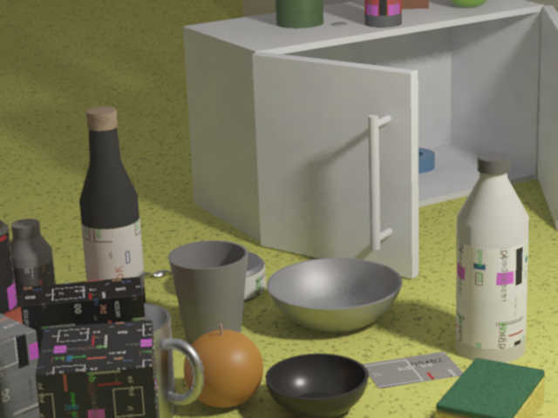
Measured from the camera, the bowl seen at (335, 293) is 5ft away.
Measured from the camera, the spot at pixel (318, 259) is 5ft away.
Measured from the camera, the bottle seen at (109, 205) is 4ft away.
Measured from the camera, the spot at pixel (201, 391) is 4ft away.
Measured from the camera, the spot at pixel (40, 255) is 5ft away.
